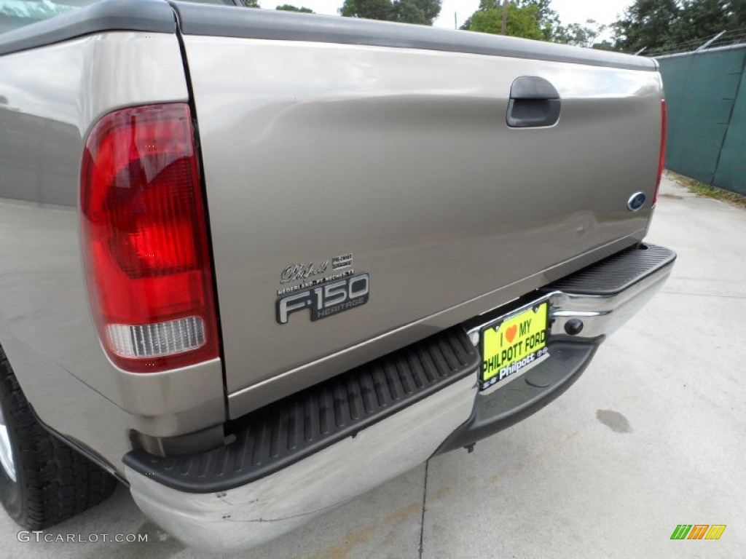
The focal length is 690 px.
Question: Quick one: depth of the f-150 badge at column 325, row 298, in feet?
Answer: 4.1

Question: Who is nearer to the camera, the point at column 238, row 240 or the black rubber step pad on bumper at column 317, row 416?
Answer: point at column 238, row 240

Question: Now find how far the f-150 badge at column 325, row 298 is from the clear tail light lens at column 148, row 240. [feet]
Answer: 1.1

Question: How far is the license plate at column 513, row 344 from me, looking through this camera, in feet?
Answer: 5.7

